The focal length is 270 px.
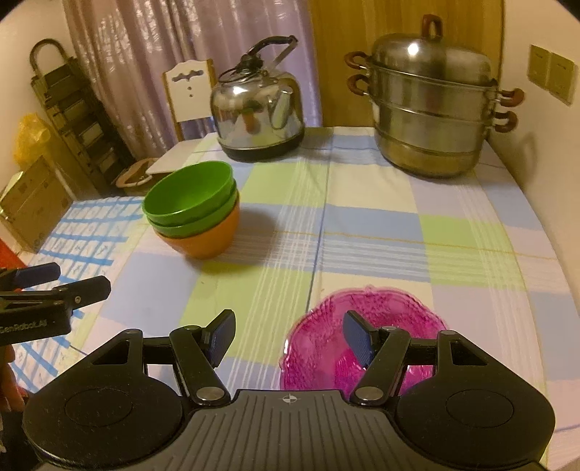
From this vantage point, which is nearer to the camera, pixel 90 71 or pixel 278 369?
pixel 278 369

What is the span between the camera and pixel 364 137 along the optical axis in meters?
0.641

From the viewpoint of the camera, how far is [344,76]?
587mm

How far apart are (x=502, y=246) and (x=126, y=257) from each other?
0.692 meters

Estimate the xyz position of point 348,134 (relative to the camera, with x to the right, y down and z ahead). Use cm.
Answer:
(15.6, -30.7, 65.7)

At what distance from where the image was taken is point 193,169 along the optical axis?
0.435m

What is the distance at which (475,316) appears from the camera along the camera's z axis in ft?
0.976

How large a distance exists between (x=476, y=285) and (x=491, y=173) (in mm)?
348

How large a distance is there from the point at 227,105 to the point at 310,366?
541 mm

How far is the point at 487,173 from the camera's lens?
19.30 inches

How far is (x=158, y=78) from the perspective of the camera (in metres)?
1.374

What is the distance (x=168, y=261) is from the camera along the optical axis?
0.445 m

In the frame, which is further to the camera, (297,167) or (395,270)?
(297,167)

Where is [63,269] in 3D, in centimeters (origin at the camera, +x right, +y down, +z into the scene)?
(-100.3, 7.6, 90.3)

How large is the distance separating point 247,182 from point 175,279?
266mm

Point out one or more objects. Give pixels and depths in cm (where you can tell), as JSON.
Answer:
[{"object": "pink glass plate", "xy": [326, 347]}, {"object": "dark rack", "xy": [75, 116], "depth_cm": 142.1}]

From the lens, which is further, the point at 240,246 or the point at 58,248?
the point at 58,248

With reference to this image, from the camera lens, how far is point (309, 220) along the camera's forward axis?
46.6cm
